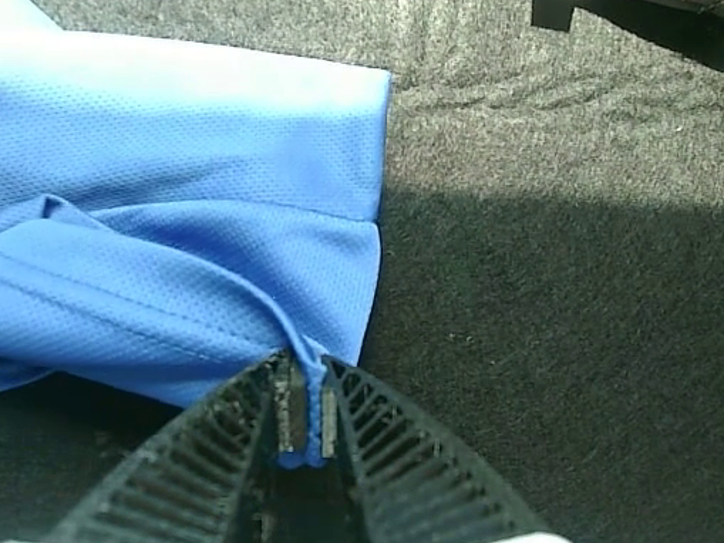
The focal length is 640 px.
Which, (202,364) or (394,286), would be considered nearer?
(202,364)

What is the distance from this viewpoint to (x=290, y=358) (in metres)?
0.140

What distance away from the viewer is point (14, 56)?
0.156 meters

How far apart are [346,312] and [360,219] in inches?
1.01

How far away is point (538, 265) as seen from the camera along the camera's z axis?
20.8 cm

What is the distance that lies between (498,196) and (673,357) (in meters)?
0.079

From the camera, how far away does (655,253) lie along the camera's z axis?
213 mm

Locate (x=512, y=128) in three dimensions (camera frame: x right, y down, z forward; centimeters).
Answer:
(4.9, -4.6, 20.8)

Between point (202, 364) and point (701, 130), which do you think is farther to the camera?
point (701, 130)

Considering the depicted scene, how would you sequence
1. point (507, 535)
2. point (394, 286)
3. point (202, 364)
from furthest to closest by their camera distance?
point (394, 286), point (202, 364), point (507, 535)

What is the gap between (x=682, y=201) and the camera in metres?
0.214

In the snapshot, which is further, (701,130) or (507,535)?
(701,130)

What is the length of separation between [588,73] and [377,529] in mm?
174

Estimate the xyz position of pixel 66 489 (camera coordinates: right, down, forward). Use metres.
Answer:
(-0.087, 0.064, 0.188)

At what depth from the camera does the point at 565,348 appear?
0.683 feet

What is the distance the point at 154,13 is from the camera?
0.194m

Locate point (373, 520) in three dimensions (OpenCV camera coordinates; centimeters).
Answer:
(0.2, 3.5, 9.0)

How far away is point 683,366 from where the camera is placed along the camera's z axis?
0.213m

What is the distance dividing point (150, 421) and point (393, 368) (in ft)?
0.247

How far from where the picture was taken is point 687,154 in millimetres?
214

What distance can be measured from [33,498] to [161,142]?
11.2cm

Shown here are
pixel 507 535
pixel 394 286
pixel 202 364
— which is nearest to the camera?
pixel 507 535

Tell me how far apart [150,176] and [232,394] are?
69 millimetres
